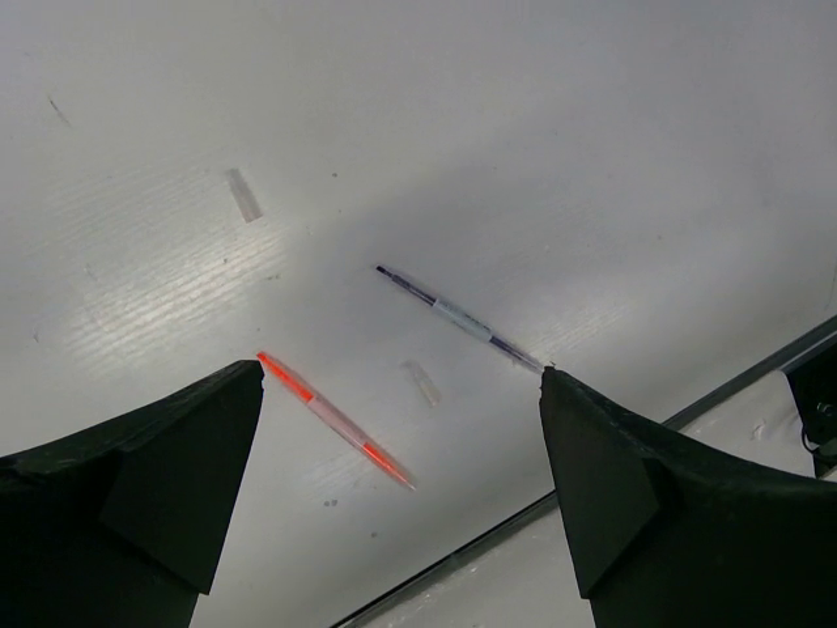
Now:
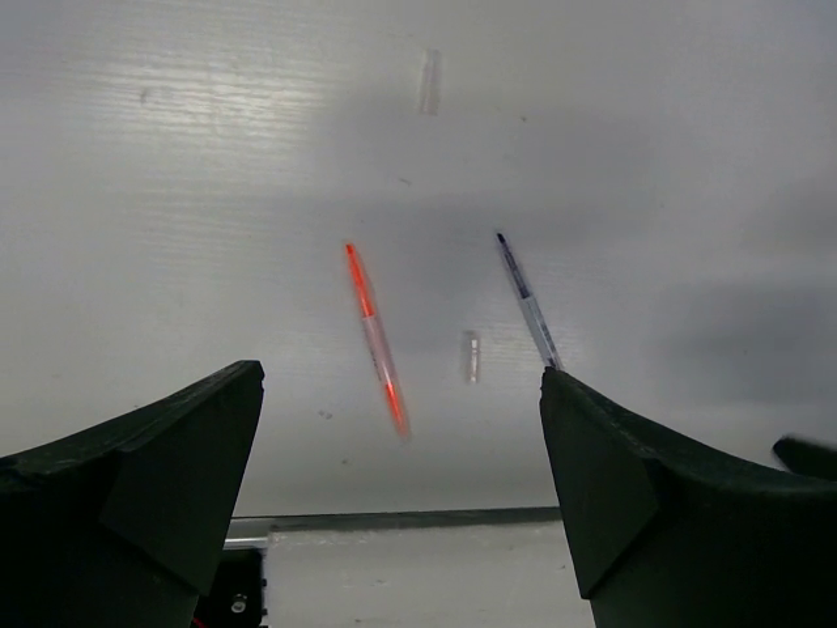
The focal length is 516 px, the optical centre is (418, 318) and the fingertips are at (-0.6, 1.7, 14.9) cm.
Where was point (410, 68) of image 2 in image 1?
[220, 194]
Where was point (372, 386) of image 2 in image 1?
[353, 456]
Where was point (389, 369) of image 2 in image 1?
[355, 434]
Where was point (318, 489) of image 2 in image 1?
[368, 572]
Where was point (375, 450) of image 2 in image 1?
[393, 509]
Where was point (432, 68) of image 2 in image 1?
[236, 184]
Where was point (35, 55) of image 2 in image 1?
out of view
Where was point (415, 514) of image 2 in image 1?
[469, 546]
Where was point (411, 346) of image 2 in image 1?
[364, 404]
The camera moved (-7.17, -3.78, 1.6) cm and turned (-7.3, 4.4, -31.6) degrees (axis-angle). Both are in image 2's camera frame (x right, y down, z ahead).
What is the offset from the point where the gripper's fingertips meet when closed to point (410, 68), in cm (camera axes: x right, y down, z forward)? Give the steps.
In image 1: (220, 194)
Lens distortion: small
Without the rotation = (220, 194) rotated by (7.3, -4.4, 31.6) degrees = (285, 15)
Parallax in x = 285 − 410 = -125 px
Pixels from centre = 285 − 418 = -133 px
Depth = (focal length × move right − pixels from centre × move ahead) ÷ parallax = (516 × (-7.17) − (-133) × 1.6) ÷ (-125) = (-3699.72 − (-212.8)) ÷ (-125) = -3486.92 ÷ (-125) = 27.9 cm
Right of the camera ≈ -0.4 cm
Down from the camera ≈ -13.7 cm
From the fingertips = (right, down, depth) − fingertips = (-0.4, -13.7, 27.9) − (-0.6, 1.7, 14.9) = (0.2, -15.4, 13.0) cm
Would the fingertips close on that exact spot? no
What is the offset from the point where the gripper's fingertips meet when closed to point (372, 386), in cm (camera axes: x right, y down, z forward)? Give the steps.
In image 1: (353, 456)
Lens distortion: small
Without the rotation = (353, 456) rotated by (7.3, -4.4, 31.6) degrees = (271, 328)
Parallax in x = 271 − 372 = -101 px
Pixels from centre = 271 − 418 = -147 px
Depth = (focal length × move right − pixels from centre × move ahead) ÷ parallax = (516 × (-7.17) − (-147) × 1.6) ÷ (-101) = (-3699.72 − (-235.2)) ÷ (-101) = -3464.52 ÷ (-101) = 34.3 cm
Right of the camera = (x − centre x) × depth ÷ focal length = (372 − 418) × 34.3 ÷ 516 = -3.1 cm
Down from the camera = (y − centre y) × depth ÷ focal length = (386 − 318) × 34.3 ÷ 516 = 4.5 cm
From the fingertips = (right, down, depth) − fingertips = (-3.1, 4.5, 34.3) − (-0.6, 1.7, 14.9) = (-2.5, 2.8, 19.4) cm
Would the fingertips close on that exact spot? no
